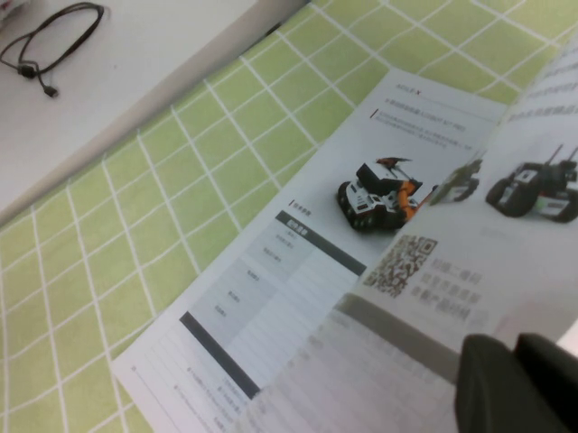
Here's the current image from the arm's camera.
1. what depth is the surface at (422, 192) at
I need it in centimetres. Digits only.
33.2
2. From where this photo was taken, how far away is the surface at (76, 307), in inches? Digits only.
16.3
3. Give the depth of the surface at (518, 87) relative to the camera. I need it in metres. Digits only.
0.346
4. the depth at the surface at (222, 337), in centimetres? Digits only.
34.0
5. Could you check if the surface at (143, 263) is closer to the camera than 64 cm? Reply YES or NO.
YES
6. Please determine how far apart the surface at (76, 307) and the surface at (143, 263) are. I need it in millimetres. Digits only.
61
